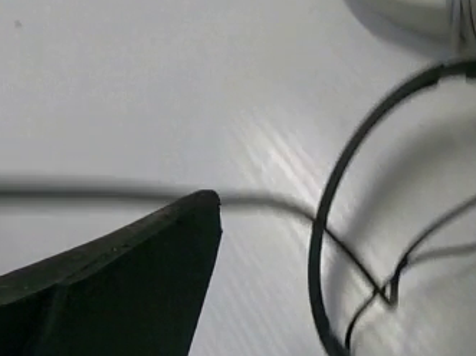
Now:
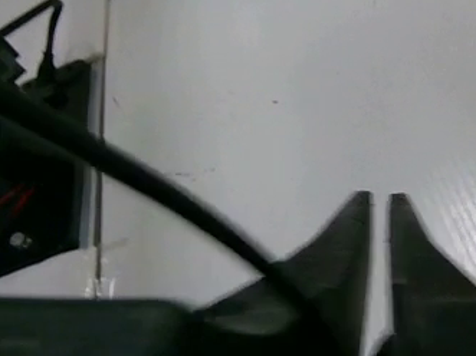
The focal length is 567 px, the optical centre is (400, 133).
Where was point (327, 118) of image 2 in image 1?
[92, 34]
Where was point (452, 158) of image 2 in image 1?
[255, 55]
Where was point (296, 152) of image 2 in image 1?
[60, 80]
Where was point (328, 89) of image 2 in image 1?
[87, 1]
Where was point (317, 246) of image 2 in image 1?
on the gripper
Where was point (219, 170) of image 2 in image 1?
out of view
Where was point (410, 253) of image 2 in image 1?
on the gripper
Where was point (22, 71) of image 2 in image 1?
out of view
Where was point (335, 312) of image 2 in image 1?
on the gripper
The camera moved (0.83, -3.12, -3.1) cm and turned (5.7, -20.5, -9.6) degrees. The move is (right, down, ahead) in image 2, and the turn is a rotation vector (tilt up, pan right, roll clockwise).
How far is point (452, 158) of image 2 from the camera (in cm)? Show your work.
In image 1: (255, 55)
Lens distortion: small
Without the rotation = (255, 55) rotated by (-5.7, 20.5, 9.6) degrees = (471, 108)
Shift in y = 108 - 158 = -50 px
Pixels from centre = 108 - 133 = -25 px
Depth = (focal length * move down - pixels from centre * move ahead) / shift = (567 * (-3.12) - (-25) * (-3.1)) / (-50) = (-1769.04 - 77.5) / (-50) = -1846.54 / (-50) = 36.9 cm
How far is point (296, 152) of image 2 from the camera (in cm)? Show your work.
In image 1: (60, 80)
Lens distortion: too large to triangulate
Estimated depth: about 39.5 cm
